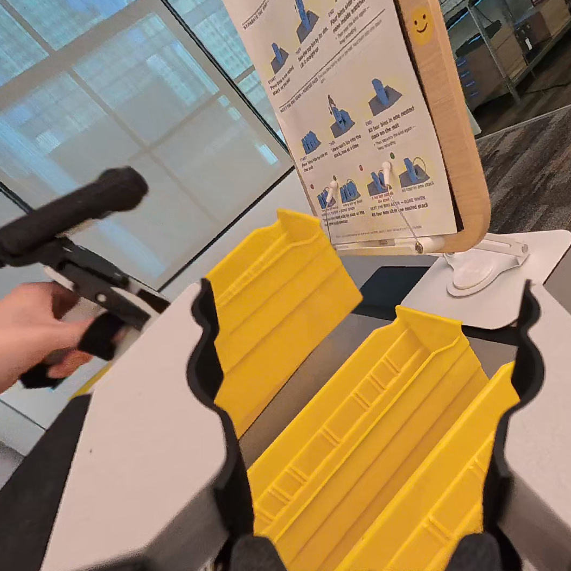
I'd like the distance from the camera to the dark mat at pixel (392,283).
Approximately 0.727 meters.

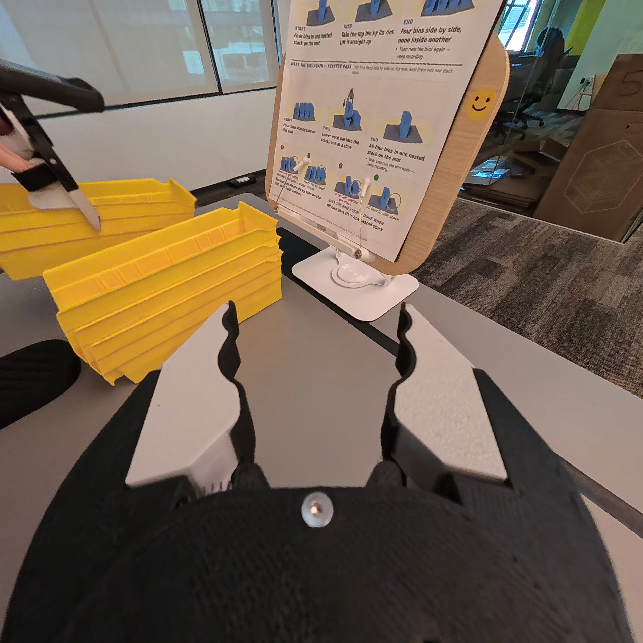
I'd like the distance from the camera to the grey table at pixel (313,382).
Approximately 0.385 meters.

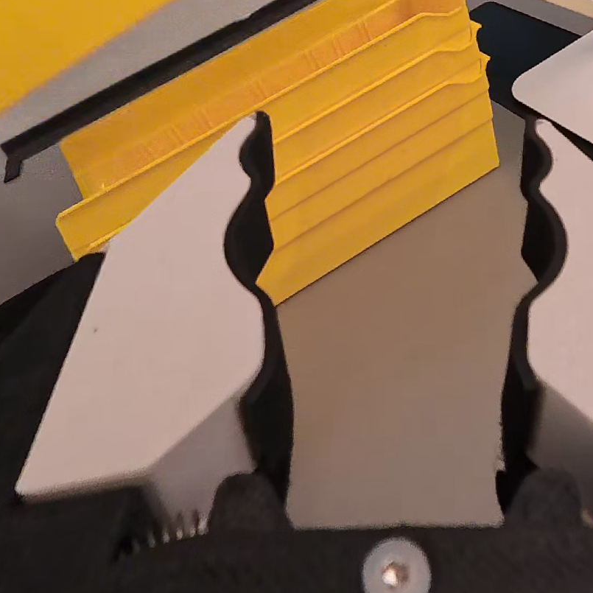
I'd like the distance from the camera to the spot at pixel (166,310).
Approximately 0.088 meters.

